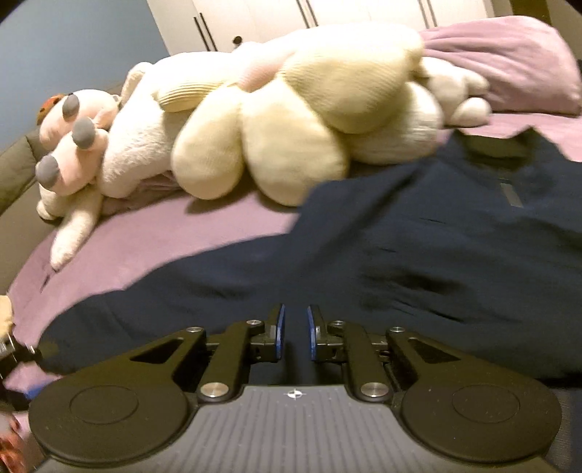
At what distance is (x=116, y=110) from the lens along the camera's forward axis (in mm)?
739

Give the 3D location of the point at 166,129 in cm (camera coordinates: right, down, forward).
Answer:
(-27.8, -25.2, 49.8)

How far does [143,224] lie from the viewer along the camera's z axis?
1.827 feet

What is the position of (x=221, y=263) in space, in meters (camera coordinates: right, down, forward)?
(-0.076, 0.017, 0.270)

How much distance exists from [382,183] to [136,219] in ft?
1.966

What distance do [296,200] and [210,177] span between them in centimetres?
15.8

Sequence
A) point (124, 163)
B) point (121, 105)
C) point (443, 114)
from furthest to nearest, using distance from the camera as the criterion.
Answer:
point (121, 105)
point (124, 163)
point (443, 114)

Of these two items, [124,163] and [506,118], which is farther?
[124,163]

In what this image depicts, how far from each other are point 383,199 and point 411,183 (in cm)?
4.0

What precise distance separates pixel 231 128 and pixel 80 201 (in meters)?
0.701

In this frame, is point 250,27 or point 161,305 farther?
point 250,27

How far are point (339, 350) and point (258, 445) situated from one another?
0.055 m

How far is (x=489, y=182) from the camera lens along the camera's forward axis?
22.9 centimetres

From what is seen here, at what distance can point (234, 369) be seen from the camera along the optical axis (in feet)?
0.215

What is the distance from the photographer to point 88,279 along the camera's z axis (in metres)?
0.450

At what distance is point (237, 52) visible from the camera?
1.506ft

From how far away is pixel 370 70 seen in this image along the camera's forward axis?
0.273 m

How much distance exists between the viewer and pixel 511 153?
253mm

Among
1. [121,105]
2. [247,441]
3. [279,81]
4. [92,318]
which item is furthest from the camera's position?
[121,105]

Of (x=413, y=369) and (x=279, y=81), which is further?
(x=279, y=81)

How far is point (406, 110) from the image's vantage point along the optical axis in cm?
30.6

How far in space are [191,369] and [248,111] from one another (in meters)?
0.389

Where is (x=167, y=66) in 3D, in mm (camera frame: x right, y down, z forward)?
(-365, -514, 585)
